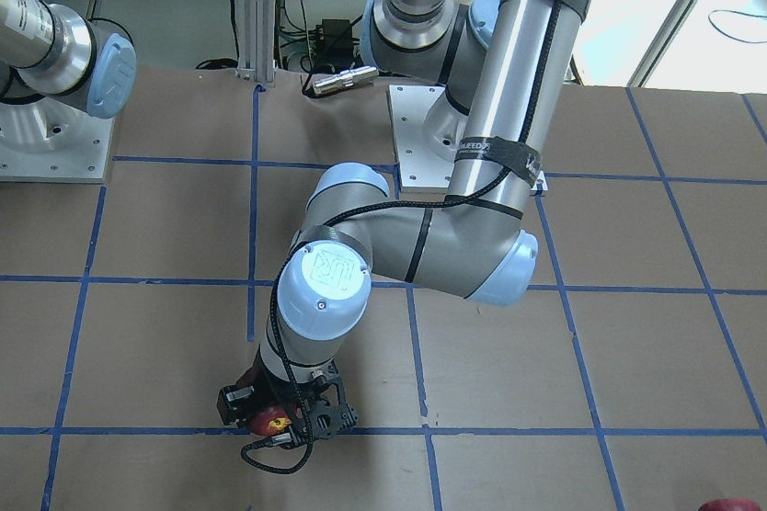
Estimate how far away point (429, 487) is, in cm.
82.7
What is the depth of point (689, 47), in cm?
256.9
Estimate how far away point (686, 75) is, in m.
2.547
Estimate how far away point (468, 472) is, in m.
0.838
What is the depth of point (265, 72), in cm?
117.4
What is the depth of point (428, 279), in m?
0.610
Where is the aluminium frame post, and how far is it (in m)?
(256, 17), 1.087 m
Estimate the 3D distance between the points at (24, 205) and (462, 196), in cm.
74.4
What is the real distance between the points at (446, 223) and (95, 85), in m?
0.553
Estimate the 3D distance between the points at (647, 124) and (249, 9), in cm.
75.7
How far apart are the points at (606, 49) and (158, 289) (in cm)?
244.4
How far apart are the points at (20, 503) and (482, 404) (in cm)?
61.8
